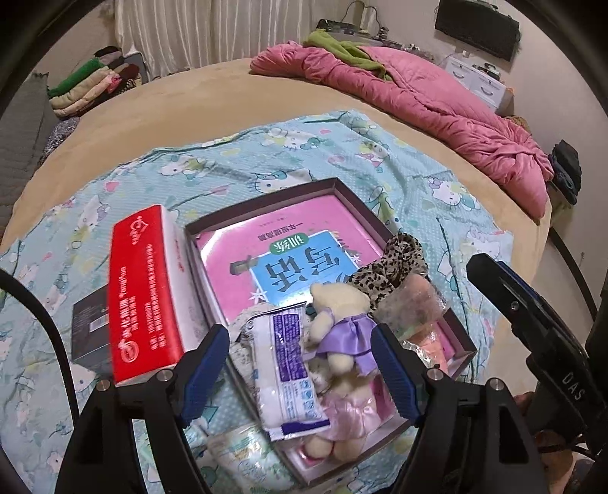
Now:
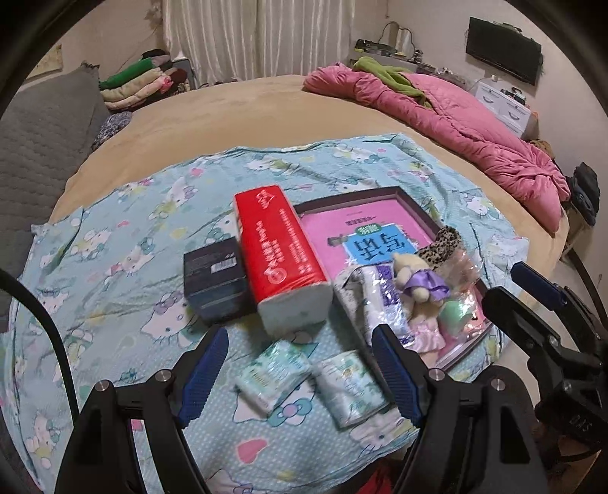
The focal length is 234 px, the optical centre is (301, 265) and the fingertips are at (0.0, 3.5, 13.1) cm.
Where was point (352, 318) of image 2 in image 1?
[247, 386]
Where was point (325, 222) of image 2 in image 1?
[230, 240]
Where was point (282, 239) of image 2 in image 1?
[142, 294]
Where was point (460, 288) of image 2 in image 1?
[415, 331]
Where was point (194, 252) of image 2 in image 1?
[82, 300]
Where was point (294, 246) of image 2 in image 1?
[151, 306]
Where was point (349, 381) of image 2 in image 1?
[244, 465]
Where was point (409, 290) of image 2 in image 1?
[324, 355]
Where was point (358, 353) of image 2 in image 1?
[259, 428]
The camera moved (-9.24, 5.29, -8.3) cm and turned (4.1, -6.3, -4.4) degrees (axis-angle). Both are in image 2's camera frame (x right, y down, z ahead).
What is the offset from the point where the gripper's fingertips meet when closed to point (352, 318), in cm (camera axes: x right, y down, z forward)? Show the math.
Match in image 1: (247, 386)
Lens distortion: too large to triangulate
Depth by eye ≈ 25.5 cm
Right of the camera ≈ 5.7 cm
Down from the camera ≈ 5.9 cm
From the fingertips = (right, down, depth) − fingertips = (5.7, 5.9, 25.5) − (0.0, 3.5, 13.1) = (5.7, 2.4, 12.4) cm
Between the fingers? no
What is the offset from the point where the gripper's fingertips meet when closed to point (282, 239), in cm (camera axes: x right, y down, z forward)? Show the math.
Match in image 1: (142, 294)
Lens distortion: too large to triangulate
Depth by eye ≈ 24.9 cm
Right of the camera = (x − centre x) × depth / focal length = (282 − 301) × 24.9 / 234 = -2.0 cm
Down from the camera = (y − centre y) × depth / focal length = (239 − 265) × 24.9 / 234 = -2.8 cm
From the fingertips = (right, down, depth) − fingertips = (-2.0, -2.8, 24.9) − (0.0, 3.5, 13.1) = (-2.0, -6.3, 11.8) cm
Between the fingers? no
